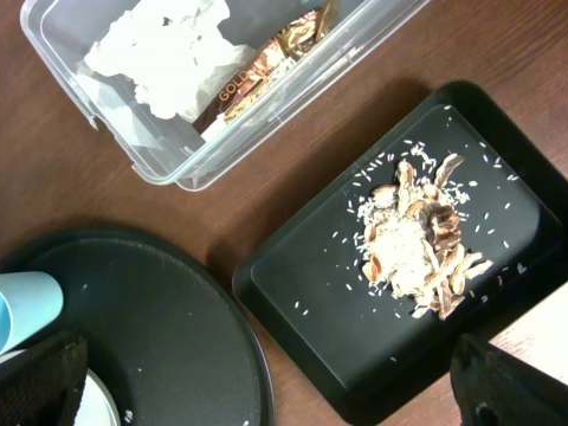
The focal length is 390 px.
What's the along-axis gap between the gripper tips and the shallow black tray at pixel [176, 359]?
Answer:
22.5 centimetres
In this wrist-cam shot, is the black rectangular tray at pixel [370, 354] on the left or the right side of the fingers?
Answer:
right
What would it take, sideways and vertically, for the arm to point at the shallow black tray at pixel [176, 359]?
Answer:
9.4 centimetres to the left, 23.2 centimetres down
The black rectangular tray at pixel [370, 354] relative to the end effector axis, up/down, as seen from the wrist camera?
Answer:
20.7 centimetres down
